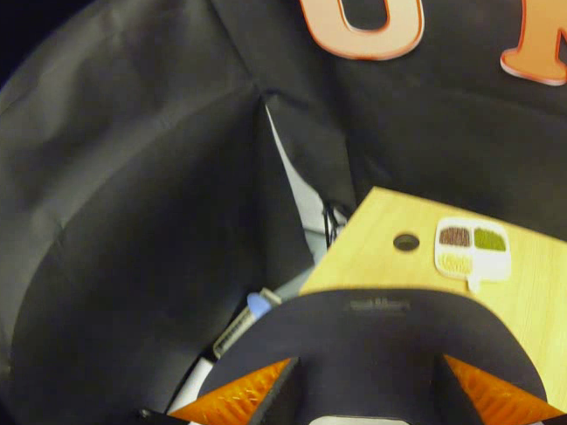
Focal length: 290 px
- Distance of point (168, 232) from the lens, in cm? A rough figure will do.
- The depth is 71 centimetres.
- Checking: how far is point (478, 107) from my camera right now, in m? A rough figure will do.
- 0.41 metres, roughly.
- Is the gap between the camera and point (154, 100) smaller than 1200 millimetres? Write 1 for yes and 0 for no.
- 1
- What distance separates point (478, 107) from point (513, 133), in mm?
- roughly 90 millimetres
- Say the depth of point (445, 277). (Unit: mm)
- It's roughly 450 millimetres from the lens.
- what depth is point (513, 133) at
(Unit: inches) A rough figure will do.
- About 15 inches from the camera.
